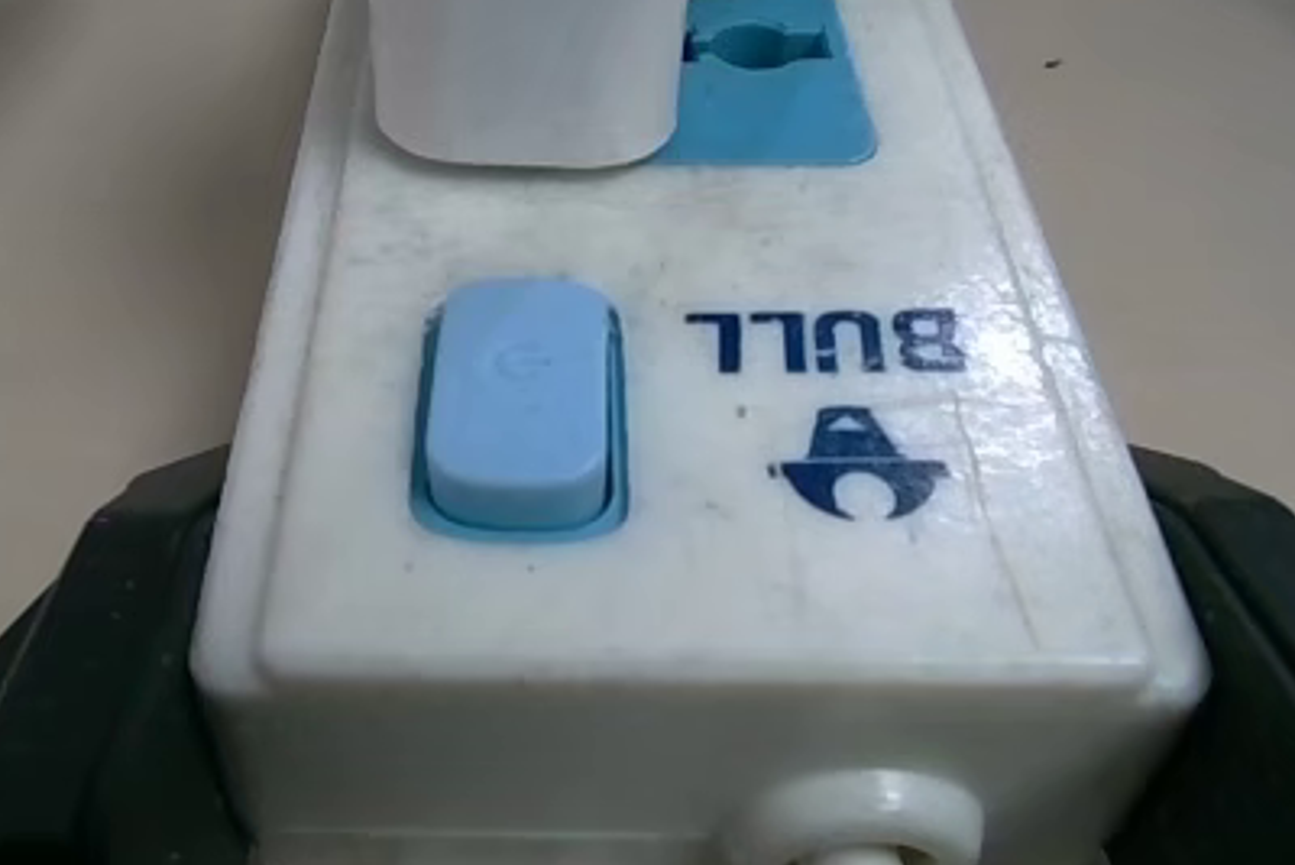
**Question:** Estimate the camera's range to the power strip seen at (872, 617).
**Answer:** roughly 7.0 centimetres

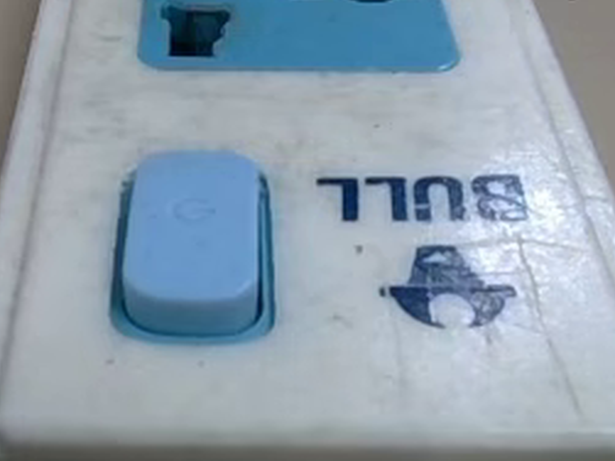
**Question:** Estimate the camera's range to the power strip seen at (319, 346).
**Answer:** roughly 7.3 centimetres

